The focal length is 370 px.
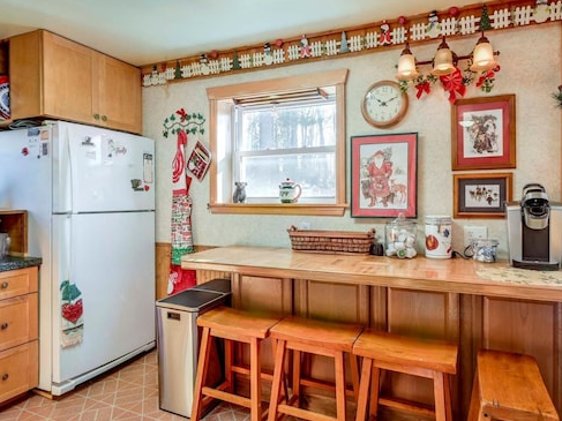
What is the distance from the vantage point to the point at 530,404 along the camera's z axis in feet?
4.20

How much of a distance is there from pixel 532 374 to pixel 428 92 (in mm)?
1585

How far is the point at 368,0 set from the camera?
2.01 meters

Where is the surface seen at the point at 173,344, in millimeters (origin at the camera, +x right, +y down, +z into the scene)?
(-632, 793, 2274)

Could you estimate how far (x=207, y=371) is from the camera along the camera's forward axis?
223cm

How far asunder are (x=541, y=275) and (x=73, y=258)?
274 centimetres

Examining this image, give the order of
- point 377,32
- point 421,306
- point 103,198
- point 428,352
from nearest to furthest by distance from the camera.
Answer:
point 428,352 → point 421,306 → point 377,32 → point 103,198

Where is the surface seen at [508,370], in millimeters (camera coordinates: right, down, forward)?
(947, 666, 1492)

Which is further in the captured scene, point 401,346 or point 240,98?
point 240,98

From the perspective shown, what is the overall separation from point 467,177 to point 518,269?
0.60 m

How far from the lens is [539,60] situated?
1.94 metres

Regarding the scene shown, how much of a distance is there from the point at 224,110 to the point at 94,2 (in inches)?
43.6

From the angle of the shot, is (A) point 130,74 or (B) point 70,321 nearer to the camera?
(B) point 70,321

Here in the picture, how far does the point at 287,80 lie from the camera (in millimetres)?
2622

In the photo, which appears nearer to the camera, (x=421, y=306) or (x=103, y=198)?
(x=421, y=306)

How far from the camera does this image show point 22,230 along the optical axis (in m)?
2.61

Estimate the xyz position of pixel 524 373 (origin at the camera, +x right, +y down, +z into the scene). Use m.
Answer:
(1.00, 0.67, 1.47)

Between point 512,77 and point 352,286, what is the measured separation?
151 centimetres

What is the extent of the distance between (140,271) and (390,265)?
2.03 m

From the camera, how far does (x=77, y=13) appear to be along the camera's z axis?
2.25 meters

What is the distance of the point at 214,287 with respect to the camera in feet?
8.37

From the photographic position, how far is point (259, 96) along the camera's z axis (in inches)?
110

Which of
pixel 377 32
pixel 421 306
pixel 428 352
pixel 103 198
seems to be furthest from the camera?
pixel 103 198
